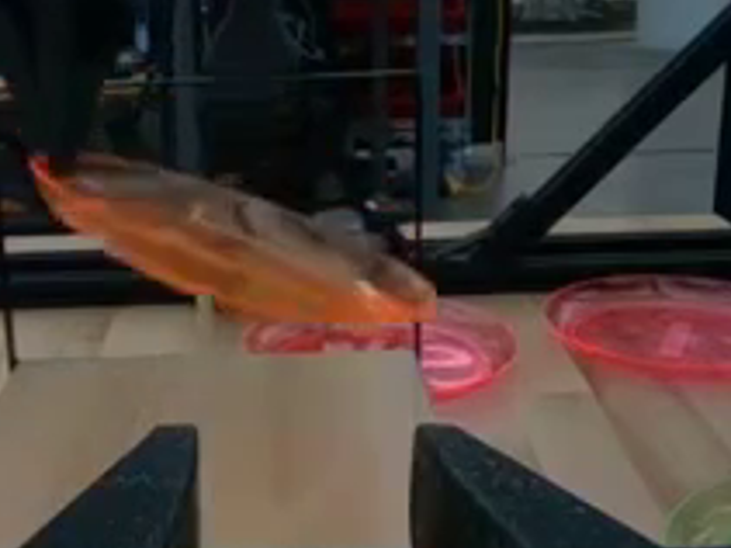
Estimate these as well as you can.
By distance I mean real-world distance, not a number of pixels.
[INFO] d(point (621, 5), point (483, 463)): 192 inches
[INFO] range to point (628, 244): 32 inches
[INFO] point (285, 272) distance to camera: 18 inches
[INFO] straight-line distance point (247, 424) to point (628, 244): 17 inches
[INFO] point (285, 272) ↔ point (590, 417) distance: 9 inches
[INFO] camera depth of point (247, 424): 18 inches
[INFO] measured depth of point (621, 5): 186 inches
[INFO] point (590, 417) depth estimate: 23 inches
